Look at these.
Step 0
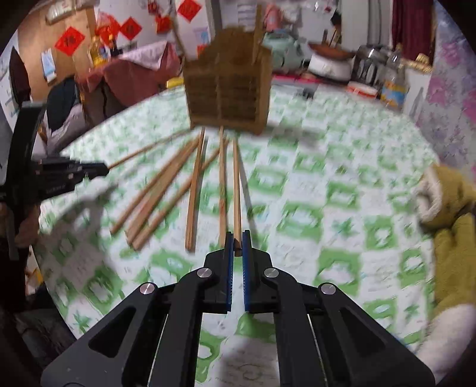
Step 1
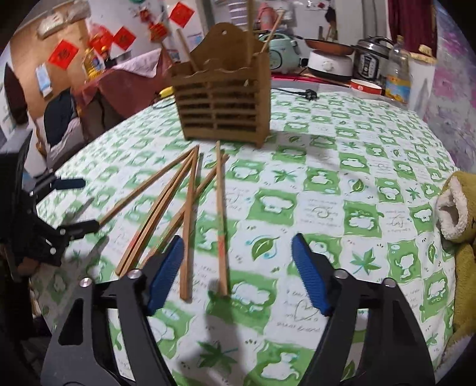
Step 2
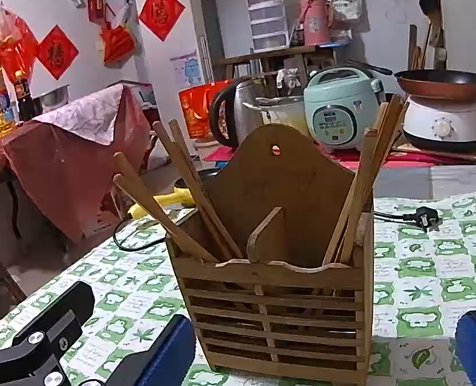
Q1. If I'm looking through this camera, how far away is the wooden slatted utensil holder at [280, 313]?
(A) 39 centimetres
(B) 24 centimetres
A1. (B) 24 centimetres

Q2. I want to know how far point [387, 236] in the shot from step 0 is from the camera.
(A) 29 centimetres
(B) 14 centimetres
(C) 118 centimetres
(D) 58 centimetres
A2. (B) 14 centimetres

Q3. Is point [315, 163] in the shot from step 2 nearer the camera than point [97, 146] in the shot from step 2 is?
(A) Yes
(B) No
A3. (A) Yes

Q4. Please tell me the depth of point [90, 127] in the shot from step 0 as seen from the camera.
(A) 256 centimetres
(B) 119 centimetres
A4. (B) 119 centimetres

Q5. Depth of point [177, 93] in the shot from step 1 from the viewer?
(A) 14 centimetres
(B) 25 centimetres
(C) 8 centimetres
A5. (B) 25 centimetres

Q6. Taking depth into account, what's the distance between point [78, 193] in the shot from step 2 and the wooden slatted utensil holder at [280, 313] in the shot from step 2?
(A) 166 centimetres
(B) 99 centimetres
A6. (A) 166 centimetres

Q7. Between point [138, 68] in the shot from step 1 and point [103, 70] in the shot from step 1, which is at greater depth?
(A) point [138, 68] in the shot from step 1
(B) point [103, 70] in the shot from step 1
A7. (A) point [138, 68] in the shot from step 1

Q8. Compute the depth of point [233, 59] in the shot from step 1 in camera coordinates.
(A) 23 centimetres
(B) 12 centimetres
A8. (A) 23 centimetres

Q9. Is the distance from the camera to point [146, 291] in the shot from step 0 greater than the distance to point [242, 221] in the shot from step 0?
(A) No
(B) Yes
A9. (A) No

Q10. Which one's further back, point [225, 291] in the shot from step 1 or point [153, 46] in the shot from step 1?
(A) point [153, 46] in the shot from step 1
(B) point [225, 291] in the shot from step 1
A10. (A) point [153, 46] in the shot from step 1

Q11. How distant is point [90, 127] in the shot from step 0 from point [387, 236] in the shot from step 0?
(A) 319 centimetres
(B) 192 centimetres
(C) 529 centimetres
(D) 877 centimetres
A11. (B) 192 centimetres

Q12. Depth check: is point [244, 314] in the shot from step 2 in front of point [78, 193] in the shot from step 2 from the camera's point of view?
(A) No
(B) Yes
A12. (B) Yes

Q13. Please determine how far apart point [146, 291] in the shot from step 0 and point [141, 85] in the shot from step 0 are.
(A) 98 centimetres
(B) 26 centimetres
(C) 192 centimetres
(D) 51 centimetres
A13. (C) 192 centimetres

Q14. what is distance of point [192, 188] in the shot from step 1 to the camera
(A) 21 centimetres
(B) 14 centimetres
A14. (A) 21 centimetres

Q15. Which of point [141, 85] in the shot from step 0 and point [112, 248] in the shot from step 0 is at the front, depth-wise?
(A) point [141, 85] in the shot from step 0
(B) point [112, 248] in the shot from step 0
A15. (B) point [112, 248] in the shot from step 0

